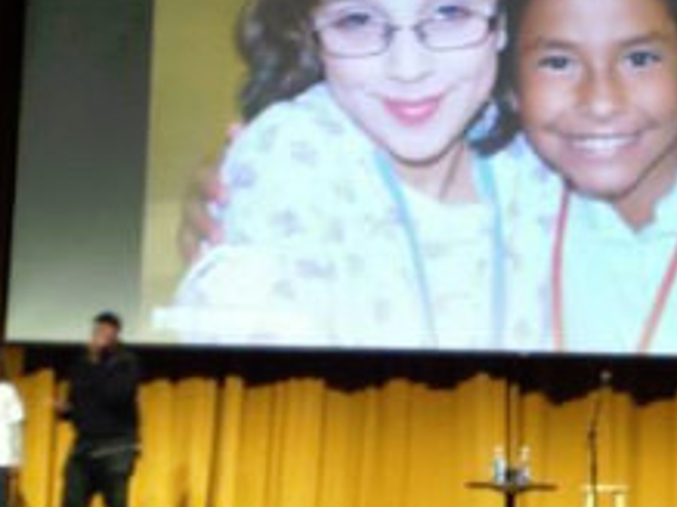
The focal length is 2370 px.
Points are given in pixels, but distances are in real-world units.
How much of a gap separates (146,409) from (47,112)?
78.2 inches

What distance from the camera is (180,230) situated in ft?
48.1

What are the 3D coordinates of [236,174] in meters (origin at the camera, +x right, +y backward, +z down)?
(-0.62, -14.70, -0.49)

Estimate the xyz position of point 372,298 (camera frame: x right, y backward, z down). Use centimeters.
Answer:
(21, -1451, 27)

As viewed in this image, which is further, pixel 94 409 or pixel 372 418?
pixel 372 418

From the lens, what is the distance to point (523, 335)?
1449 centimetres

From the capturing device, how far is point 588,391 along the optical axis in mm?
15460

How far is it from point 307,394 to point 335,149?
170 cm

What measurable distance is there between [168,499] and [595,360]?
2.86 metres

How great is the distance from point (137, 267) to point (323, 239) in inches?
44.7

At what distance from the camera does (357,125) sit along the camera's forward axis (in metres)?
14.7

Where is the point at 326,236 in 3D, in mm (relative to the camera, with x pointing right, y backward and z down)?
(-74, -14529, -104)

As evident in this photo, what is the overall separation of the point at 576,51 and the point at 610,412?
2418 millimetres

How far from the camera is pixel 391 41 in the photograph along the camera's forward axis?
1473cm

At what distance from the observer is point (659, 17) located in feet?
48.6

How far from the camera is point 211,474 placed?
1529cm

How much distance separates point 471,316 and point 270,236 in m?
1.32

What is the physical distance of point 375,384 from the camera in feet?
50.6

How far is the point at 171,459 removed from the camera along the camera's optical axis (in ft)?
50.1
